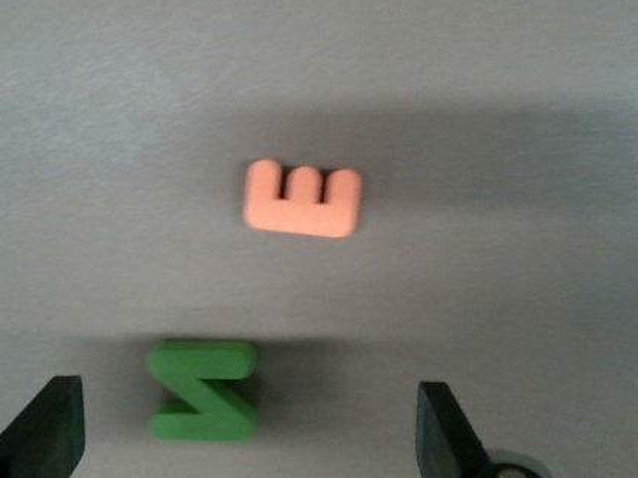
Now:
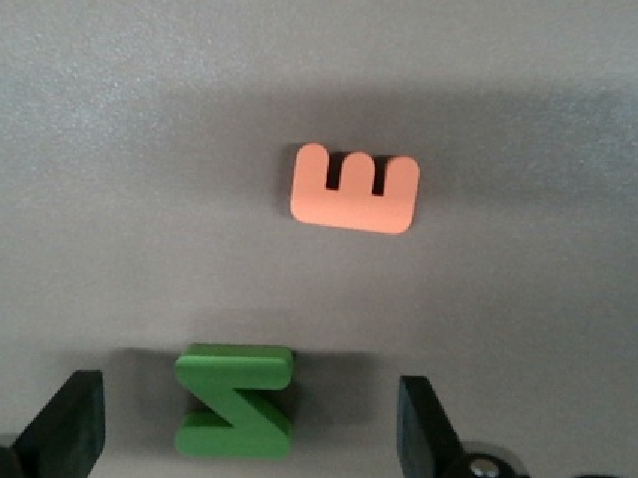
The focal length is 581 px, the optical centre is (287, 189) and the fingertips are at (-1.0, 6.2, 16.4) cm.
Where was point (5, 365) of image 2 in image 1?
out of view
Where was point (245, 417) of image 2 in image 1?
[211, 404]
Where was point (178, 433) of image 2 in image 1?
[152, 420]
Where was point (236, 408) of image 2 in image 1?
[203, 396]
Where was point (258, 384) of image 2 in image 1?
[221, 375]
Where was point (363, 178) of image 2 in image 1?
[310, 189]
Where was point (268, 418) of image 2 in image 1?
[231, 405]
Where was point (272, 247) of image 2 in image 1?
[232, 251]
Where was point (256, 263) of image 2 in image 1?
[218, 266]
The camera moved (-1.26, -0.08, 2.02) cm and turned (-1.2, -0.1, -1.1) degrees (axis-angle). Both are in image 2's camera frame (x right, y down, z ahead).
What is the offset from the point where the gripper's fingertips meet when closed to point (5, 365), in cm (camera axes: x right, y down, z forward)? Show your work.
In image 1: out of view, so can't triangulate
Estimated depth ≈ 16.4 cm
Right of the camera = (x - centre x) · depth / focal length = (5 - 287) · 16.4 / 581 = -8.0 cm
Down from the camera = (y - centre y) · depth / focal length = (365 - 189) · 16.4 / 581 = 5.0 cm
From the fingertips = (right, down, depth) - fingertips = (-8.0, 5.0, 16.4) - (-1.0, 6.2, 16.4) = (-7.0, -1.2, 0.0) cm
Between the fingers? no
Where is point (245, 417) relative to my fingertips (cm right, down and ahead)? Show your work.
In image 1: (211, 404)
Lens distortion: small
With the camera's turn undone = (211, 404) rotated by (1.2, 0.1, 1.1) degrees = (209, 389)
Disparity in x = 209 - 245 = -36 px
Pixels from centre = 209 - 287 = -78 px
Depth = (focal length · move right - pixels from centre · move ahead) / disparity = (581 · (-1.26) - (-78) · 2.02) / (-36) = (-732.06 - (-157.56)) / (-36) = -574.5 / (-36) = 16.0 cm
Right of the camera = (x - centre x) · depth / focal length = (245 - 287) · 16.0 / 581 = -1.2 cm
Down from the camera = (y - centre y) · depth / focal length = (417 - 189) · 16.0 / 581 = 6.3 cm
From the fingertips = (right, down, depth) - fingertips = (-1.2, 6.3, 16.0) - (-1.0, 6.2, 16.4) = (-0.2, 0.1, -0.4) cm
Between the fingers? yes
